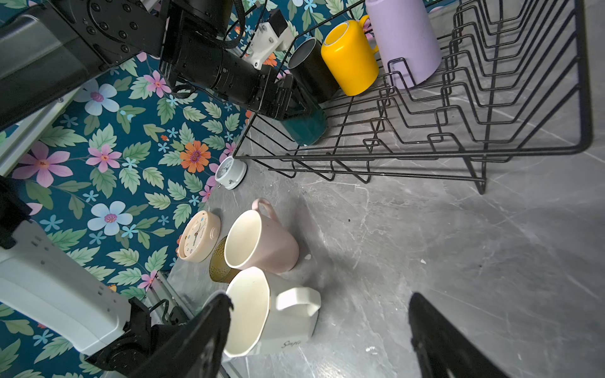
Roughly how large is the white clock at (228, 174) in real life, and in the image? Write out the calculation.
Real size: about 8.1 cm
Edge pixels: (221, 184), (240, 160)
Size in pixels = sqrt((240 - 221)^2 + (184 - 160)^2) = 31 px
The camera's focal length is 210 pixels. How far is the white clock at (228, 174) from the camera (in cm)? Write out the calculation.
Distance from the camera = focal length * real size / size in pixels = 210 * 8.1 / 31 = 54.9 cm
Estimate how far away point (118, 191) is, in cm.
59.2
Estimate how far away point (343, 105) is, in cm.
47.1
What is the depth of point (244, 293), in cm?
27.3
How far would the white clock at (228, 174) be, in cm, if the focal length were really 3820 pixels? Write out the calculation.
Distance from the camera = focal length * real size / size in pixels = 3820 * 8.1 / 31 = 998.1 cm
